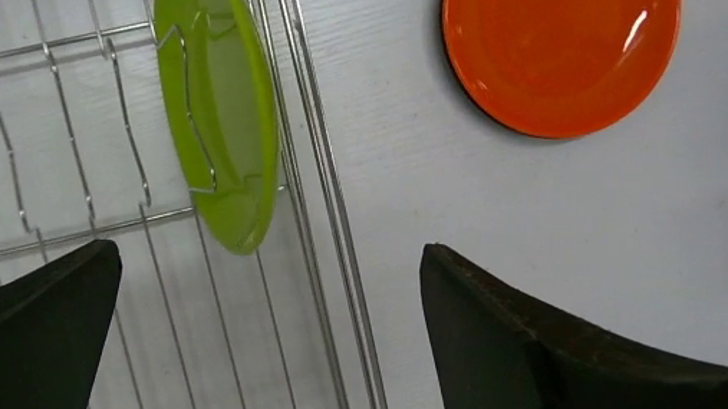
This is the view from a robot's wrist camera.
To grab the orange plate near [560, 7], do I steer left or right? right
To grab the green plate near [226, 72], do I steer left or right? left
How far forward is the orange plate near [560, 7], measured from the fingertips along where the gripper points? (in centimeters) 23.6
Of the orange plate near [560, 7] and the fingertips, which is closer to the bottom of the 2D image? the fingertips
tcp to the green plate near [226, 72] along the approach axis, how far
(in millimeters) 100
